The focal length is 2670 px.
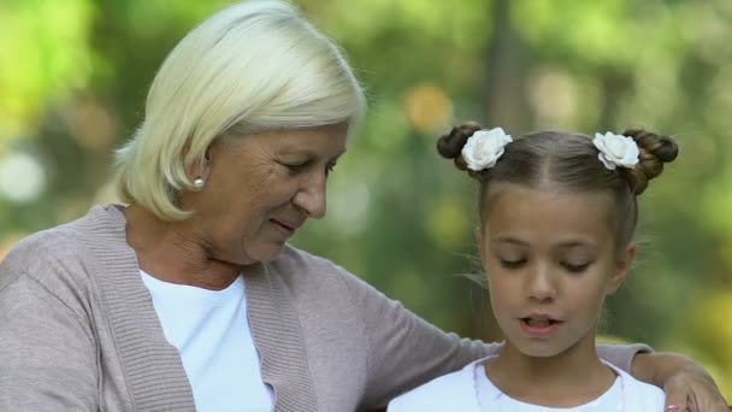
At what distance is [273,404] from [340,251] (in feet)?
31.2

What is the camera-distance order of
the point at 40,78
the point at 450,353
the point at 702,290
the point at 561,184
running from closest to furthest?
the point at 561,184
the point at 450,353
the point at 40,78
the point at 702,290

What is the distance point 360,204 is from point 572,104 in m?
1.33

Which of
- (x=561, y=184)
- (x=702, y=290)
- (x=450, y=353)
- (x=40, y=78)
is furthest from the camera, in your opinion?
(x=702, y=290)

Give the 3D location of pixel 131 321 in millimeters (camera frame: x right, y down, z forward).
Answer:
(-449, 220, 5113)

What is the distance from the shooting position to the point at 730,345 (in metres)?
15.4

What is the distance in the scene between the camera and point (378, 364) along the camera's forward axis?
232 inches

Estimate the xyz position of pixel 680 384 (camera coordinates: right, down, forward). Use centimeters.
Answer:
(62, 35, 525)

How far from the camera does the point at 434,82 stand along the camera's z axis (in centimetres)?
1513

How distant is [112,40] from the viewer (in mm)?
14180

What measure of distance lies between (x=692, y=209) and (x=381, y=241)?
181 centimetres

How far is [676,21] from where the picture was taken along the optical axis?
1466cm

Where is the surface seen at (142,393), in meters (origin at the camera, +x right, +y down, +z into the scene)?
(-0.42, 0.35, 5.01)

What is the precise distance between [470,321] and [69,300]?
9.19m

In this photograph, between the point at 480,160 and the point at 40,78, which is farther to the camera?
the point at 40,78

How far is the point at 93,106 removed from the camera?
14711 millimetres

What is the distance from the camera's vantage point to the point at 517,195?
5102 mm

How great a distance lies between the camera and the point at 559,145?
5.25m

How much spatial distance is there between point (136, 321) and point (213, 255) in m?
0.45

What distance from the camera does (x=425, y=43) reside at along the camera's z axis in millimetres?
15117

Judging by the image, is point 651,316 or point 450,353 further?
point 651,316

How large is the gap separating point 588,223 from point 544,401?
0.38 metres

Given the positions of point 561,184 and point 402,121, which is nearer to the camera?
point 561,184
